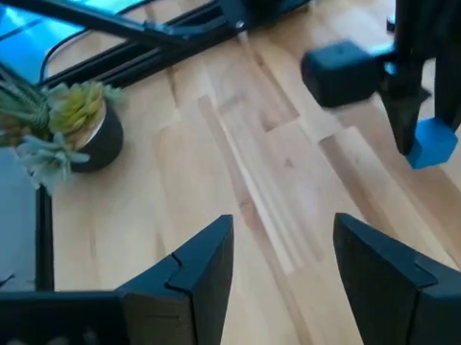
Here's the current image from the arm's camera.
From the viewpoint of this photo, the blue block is 25 cm away.
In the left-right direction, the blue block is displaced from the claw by 14 cm right.
